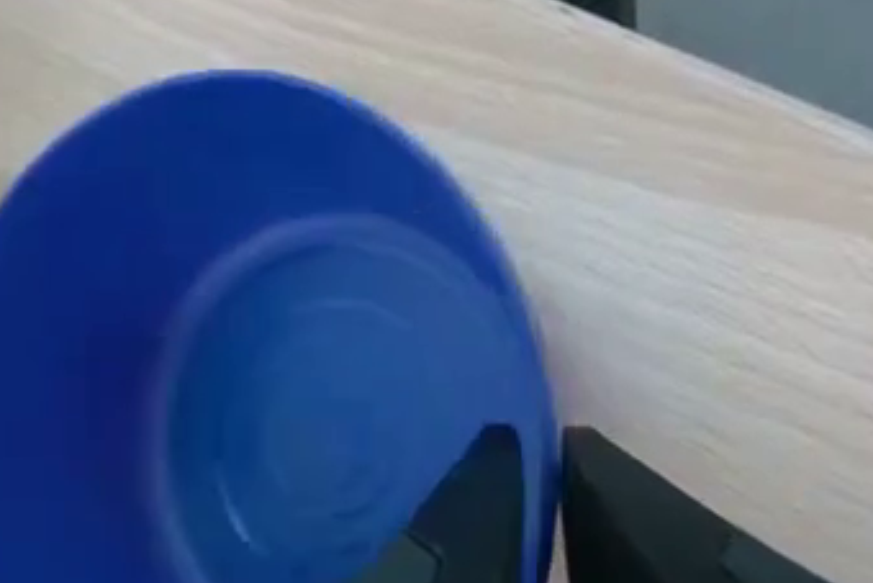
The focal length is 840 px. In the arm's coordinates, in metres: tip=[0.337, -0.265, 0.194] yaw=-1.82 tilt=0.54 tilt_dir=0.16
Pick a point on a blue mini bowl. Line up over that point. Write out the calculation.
Blue mini bowl: pixel (234, 353)
Going straight down, the gripper lands at: (579, 442)
Gap right in the picture ≈ -0.059 m
Gap up in the picture ≈ 0.016 m
Picture right, in the arm's axes = (cos(yaw), sin(yaw)) = (cos(-1.82), sin(-1.82)) = (-0.247, -0.969)
Picture up, in the arm's axes = (-sin(yaw), cos(yaw)) = (0.969, -0.247)
Move = gap right × picture right + gap up × picture up = -0.059 × (-0.247, -0.969) + 0.016 × (0.969, -0.247) = (0.030, 0.053) m
Goal = tip + move = (0.337, -0.265) + (0.030, 0.053) = (0.367, -0.212) m
Length of the move = √(0.030² + 0.053²) = 0.061 m
Lined up to begin with (within 0.02 m)? 0.061 ≥ 0.02, so no
